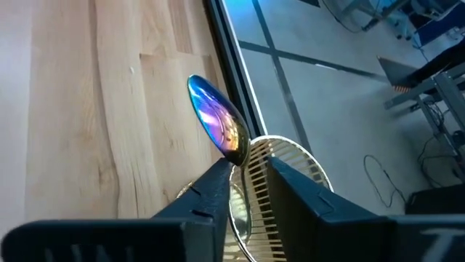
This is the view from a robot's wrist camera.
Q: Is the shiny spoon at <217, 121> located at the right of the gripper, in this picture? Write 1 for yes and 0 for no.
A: 0
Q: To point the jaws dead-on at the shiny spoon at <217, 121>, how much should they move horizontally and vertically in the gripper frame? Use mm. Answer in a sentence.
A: To center the shiny spoon at <217, 121> on the tool axis, the gripper moves 17 millimeters left and 21 millimeters up.
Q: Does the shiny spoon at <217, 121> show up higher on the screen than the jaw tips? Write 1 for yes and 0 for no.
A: 1.
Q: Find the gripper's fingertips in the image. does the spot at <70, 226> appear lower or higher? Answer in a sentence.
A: The spot at <70, 226> is lower in the image.
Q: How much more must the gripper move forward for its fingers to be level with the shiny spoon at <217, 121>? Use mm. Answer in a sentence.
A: The axial distance from the jaws to the shiny spoon at <217, 121> is 6 millimeters.
